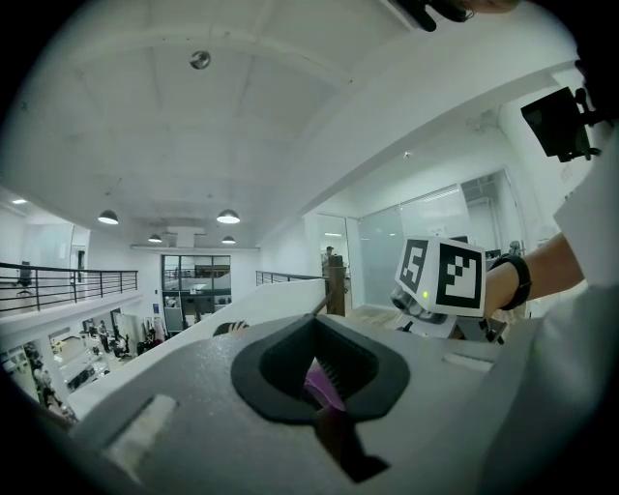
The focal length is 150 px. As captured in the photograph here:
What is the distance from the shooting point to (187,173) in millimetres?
2780

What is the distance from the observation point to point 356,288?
345.2 centimetres

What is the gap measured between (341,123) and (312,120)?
0.896m

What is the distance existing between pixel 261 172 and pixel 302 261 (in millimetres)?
2447

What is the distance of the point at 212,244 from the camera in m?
5.579

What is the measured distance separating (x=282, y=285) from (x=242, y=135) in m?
2.815

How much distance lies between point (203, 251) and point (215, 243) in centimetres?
77.6

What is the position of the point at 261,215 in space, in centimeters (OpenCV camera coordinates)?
(-185.6, -106.5, 523.5)

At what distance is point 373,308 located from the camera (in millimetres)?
3114

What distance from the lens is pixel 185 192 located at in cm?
346.1

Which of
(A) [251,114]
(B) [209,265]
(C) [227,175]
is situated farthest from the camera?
(B) [209,265]

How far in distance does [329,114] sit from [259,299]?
2662 mm

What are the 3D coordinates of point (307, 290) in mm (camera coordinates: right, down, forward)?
(-52, 564, 1700)

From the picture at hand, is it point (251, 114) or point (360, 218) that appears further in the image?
point (360, 218)

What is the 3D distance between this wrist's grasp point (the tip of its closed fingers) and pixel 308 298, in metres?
1.684

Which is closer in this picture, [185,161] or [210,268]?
[185,161]

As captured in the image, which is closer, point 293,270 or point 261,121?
point 261,121

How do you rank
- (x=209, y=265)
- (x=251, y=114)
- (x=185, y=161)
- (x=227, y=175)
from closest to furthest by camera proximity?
(x=251, y=114)
(x=185, y=161)
(x=227, y=175)
(x=209, y=265)

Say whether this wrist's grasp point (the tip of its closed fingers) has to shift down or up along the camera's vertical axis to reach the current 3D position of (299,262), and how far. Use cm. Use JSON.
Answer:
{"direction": "down", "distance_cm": 36.4}

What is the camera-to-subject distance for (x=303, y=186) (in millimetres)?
2400

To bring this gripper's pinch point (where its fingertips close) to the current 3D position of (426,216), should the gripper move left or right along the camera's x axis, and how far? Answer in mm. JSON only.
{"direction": "right", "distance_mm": 2178}

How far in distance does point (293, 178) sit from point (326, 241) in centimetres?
156.4

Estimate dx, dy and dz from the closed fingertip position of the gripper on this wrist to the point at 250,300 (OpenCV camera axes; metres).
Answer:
(-0.626, 0.527, 1.268)

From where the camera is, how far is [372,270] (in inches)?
133.72

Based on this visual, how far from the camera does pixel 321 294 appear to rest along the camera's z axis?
177.9 cm

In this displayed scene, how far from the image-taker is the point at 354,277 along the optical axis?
3486mm

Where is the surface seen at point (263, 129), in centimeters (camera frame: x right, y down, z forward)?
(-88.0, -211.2, 221.4)
